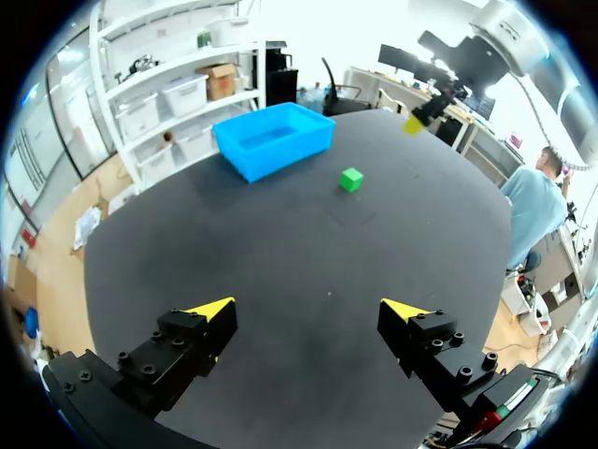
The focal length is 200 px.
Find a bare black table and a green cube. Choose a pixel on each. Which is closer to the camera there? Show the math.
Bare black table: pixel (281, 253), depth ≈ 27.8 cm
Green cube: pixel (352, 179), depth ≈ 34.3 cm
Compare the depths: 27.8 < 34.3
Closer to the camera: bare black table
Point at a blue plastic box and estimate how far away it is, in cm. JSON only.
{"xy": [281, 159], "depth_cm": 36.9}
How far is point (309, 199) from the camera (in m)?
0.343
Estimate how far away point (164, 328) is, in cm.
6.6
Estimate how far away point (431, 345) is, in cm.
6.1
